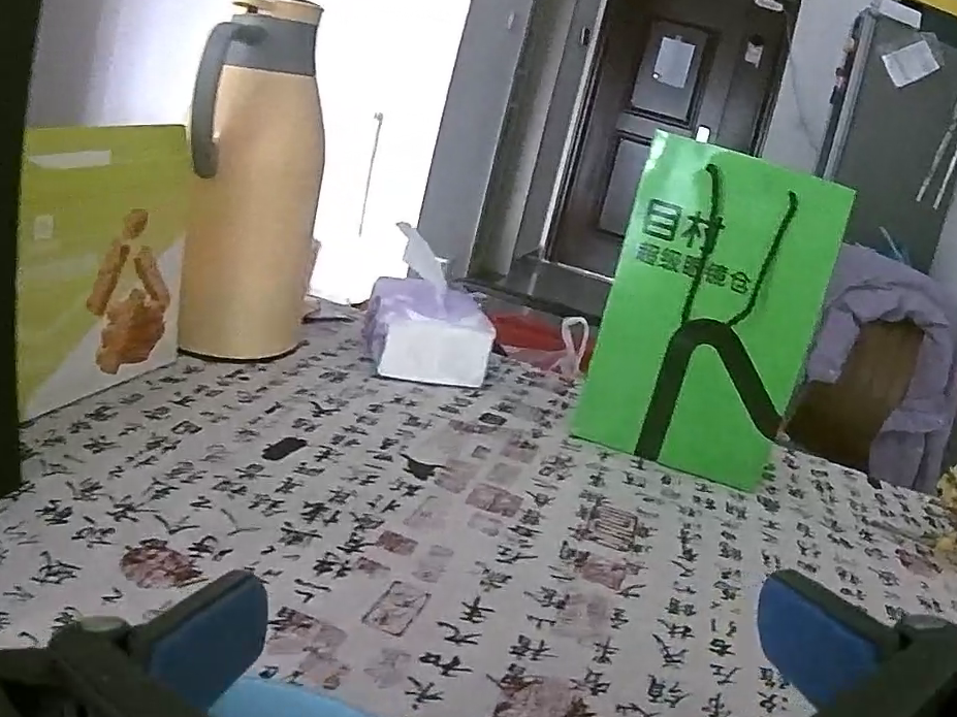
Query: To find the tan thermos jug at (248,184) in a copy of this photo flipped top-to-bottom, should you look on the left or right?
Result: left
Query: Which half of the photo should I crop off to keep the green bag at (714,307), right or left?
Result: left
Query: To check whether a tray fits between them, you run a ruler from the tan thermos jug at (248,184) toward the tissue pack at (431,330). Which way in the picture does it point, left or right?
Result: right
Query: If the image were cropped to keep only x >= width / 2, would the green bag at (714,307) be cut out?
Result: no
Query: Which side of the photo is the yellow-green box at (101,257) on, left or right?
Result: left
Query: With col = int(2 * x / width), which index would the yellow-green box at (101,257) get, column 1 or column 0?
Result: column 0
